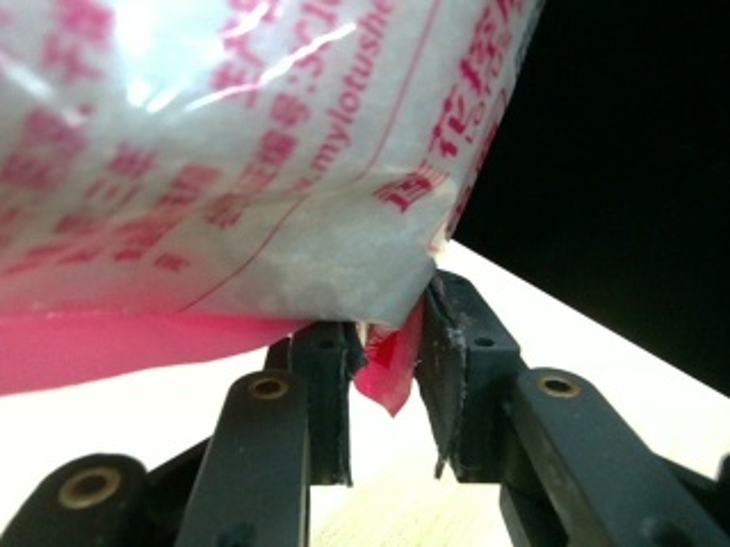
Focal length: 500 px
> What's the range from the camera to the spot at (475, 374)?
approximately 7.6 cm
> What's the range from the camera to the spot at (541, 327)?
approximately 29.9 cm
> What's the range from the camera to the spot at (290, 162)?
approximately 5.7 cm
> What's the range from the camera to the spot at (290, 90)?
approximately 5.3 cm
